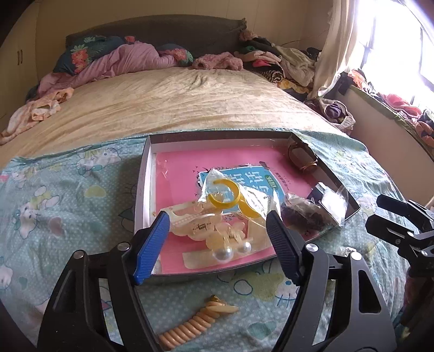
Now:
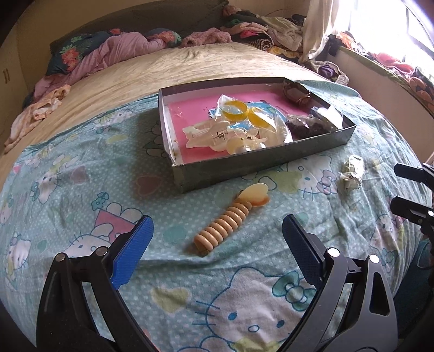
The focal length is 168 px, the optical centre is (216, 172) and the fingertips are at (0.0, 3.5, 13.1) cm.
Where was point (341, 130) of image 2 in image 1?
[341, 223]
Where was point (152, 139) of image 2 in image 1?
[129, 206]
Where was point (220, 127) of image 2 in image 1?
[202, 220]
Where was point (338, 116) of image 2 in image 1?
[342, 206]
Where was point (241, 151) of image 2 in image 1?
[221, 253]
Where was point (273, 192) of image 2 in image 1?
[247, 297]
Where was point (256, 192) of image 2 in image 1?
[225, 308]
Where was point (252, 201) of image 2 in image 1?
[220, 312]
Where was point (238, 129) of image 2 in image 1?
[223, 215]
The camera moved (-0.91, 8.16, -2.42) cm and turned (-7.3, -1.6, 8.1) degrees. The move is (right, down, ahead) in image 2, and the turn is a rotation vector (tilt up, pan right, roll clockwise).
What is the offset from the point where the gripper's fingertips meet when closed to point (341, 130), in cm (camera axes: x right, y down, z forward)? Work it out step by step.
Match in image 1: (341, 223)
Lens distortion: too large to triangulate
Depth ≈ 19.0 cm
Right of the camera ≈ 18.4 cm
Down from the camera ≈ -6.3 cm
Offset = (right, down, depth) - fingertips = (18.4, -6.3, 19.0) - (0.0, 3.5, 13.1) = (18.4, -9.8, 5.9) cm
Is that point where the fingertips would close? no
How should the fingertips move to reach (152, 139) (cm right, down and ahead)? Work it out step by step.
Match in image 1: (129, 206)
Lens distortion: too large to triangulate
Depth ≈ 22.7 cm
Right of the camera ≈ -9.4 cm
Down from the camera ≈ -4.8 cm
Offset = (right, down, depth) - fingertips = (-9.4, -4.8, 22.7) - (0.0, 3.5, 13.1) = (-9.4, -8.3, 9.6) cm
Is that point where the fingertips would close? no
